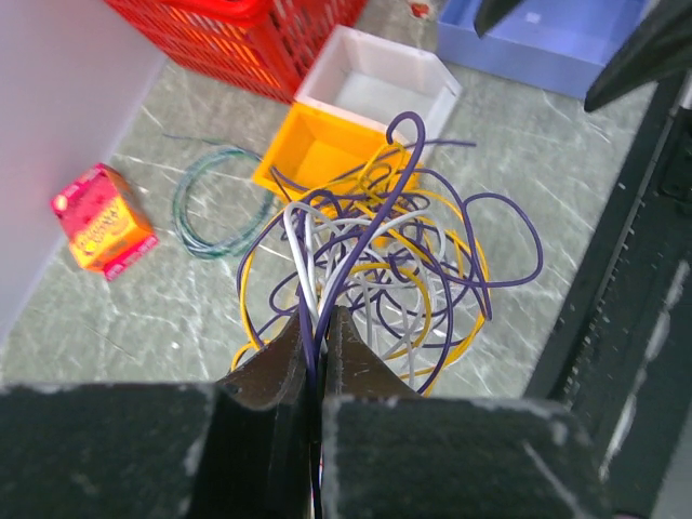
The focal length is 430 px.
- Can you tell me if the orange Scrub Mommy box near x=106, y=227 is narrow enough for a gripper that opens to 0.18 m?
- yes
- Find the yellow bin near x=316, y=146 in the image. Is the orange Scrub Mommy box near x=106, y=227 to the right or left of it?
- left
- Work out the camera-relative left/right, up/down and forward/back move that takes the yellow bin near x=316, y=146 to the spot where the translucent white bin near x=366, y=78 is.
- right 0.073 m; up 0.103 m; forward 0.006 m
